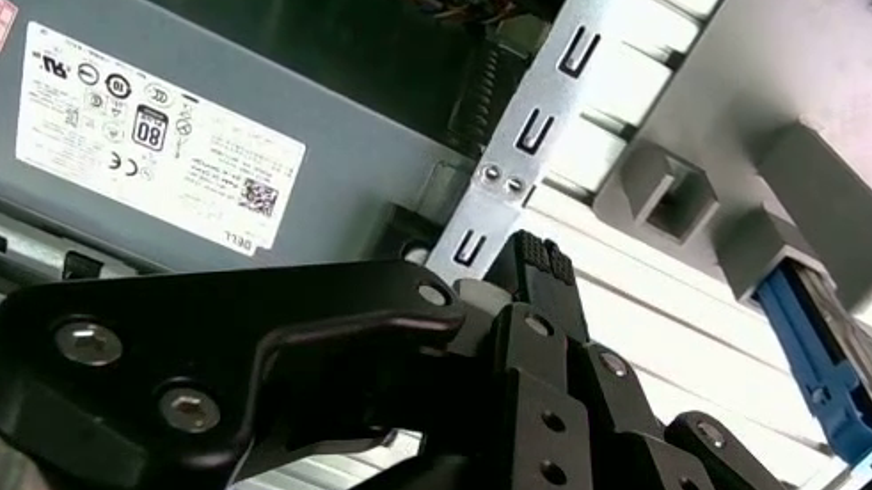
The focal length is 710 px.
The distance from the camera to the white sticker at pixel (105, 125) is 19.8 cm.
The camera is separated from the grey power box at pixel (196, 96) by 19.2 cm.
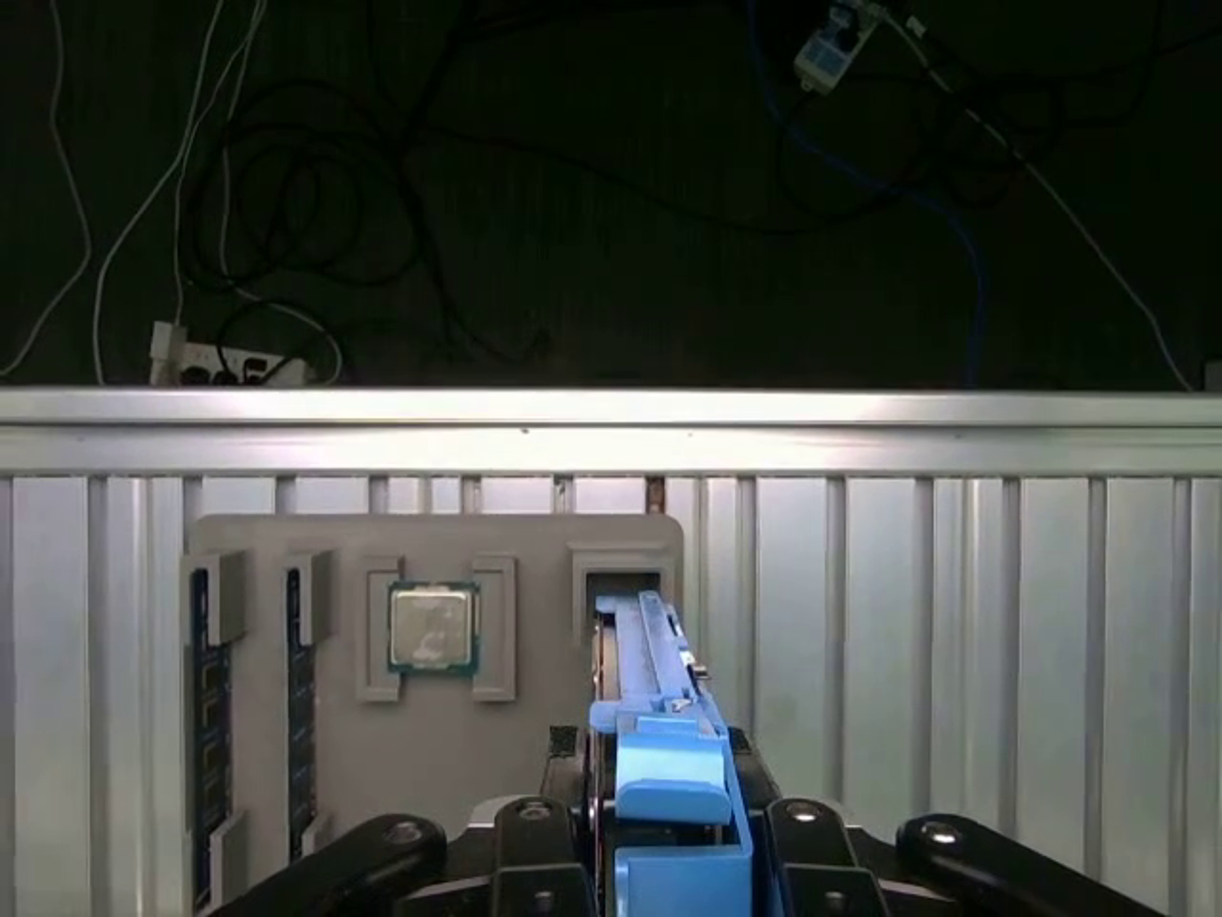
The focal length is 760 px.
The distance from the camera to the square chip at pixel (430, 612) is 30.5 cm.
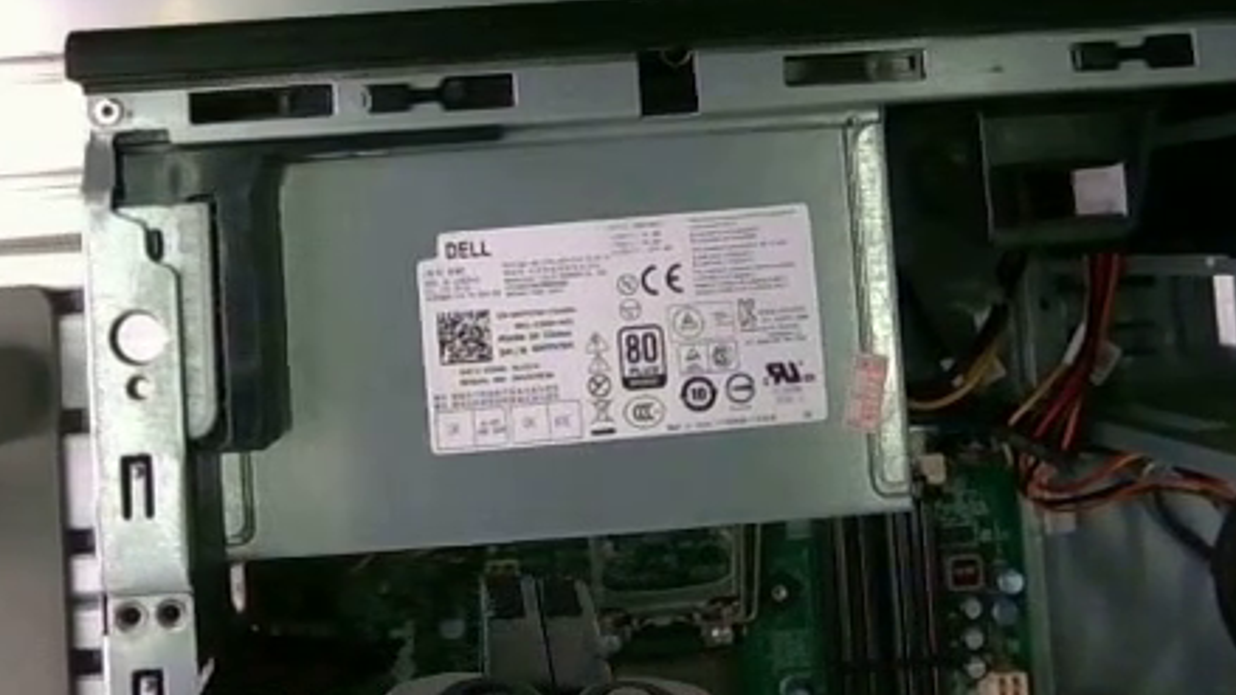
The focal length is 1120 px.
The distance from the camera to the white sticker at pixel (671, 324) is 21.7 cm.
